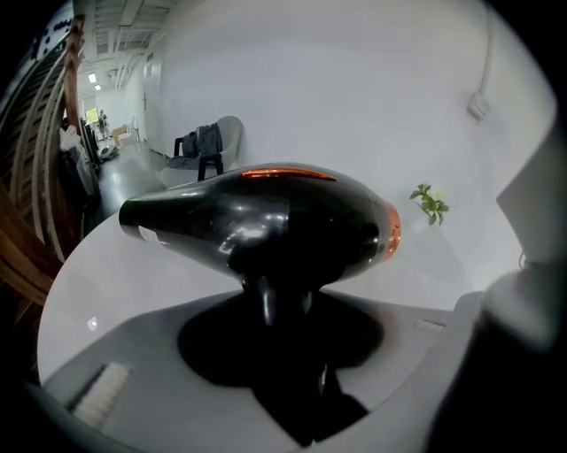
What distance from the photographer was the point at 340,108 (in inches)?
17.64

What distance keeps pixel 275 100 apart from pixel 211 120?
634 millimetres

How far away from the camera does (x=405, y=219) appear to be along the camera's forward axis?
1.714ft

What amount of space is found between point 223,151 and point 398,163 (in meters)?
0.87

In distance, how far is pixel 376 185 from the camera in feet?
1.77

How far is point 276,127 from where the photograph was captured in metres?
0.65

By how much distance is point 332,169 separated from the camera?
61.9 centimetres

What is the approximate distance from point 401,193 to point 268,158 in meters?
0.74

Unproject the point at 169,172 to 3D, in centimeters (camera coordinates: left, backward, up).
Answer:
(76.3, -71.1, 35.1)

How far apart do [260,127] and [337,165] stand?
0.50 m

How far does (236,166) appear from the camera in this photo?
0.96 meters

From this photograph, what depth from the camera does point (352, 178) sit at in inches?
22.42

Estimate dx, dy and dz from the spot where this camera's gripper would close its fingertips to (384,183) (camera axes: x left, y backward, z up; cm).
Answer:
(-45.8, -40.5, 24.3)

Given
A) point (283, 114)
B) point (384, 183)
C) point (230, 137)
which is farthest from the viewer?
point (230, 137)

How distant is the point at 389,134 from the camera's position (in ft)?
1.32

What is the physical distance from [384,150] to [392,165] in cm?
7.1

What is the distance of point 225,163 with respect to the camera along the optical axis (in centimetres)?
70.7

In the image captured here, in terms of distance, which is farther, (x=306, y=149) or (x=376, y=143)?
(x=306, y=149)

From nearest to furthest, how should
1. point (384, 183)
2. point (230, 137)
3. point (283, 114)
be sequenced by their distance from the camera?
point (384, 183)
point (283, 114)
point (230, 137)

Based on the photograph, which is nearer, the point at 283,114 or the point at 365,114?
the point at 365,114

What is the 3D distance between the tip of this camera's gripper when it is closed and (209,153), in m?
1.06

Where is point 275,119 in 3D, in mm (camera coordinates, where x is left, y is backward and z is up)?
(42, -625, 579)

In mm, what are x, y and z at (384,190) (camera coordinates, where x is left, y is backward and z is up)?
(-478, -526, 159)

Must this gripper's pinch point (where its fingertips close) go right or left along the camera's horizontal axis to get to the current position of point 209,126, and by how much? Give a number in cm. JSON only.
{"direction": "left", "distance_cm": 54.2}

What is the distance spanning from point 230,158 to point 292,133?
399 mm
